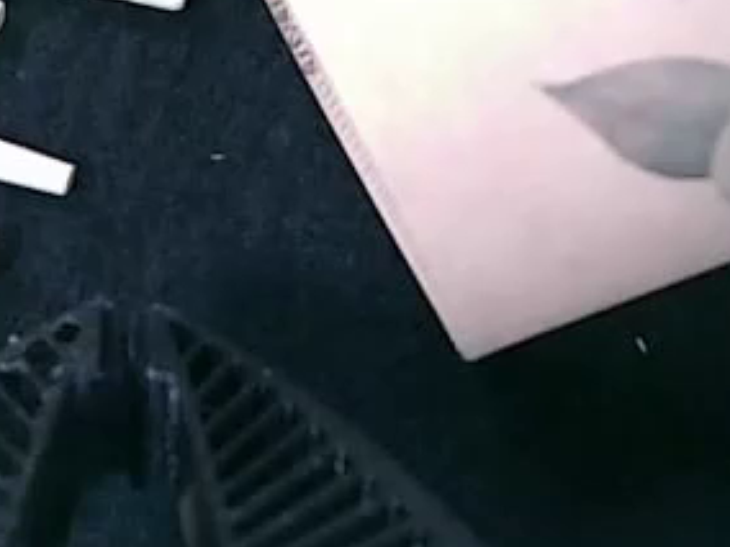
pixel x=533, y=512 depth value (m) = 0.146
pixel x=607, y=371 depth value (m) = 0.146
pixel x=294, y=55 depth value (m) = 0.141
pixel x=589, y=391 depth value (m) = 0.146
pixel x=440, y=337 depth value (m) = 0.144
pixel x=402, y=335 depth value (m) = 0.144
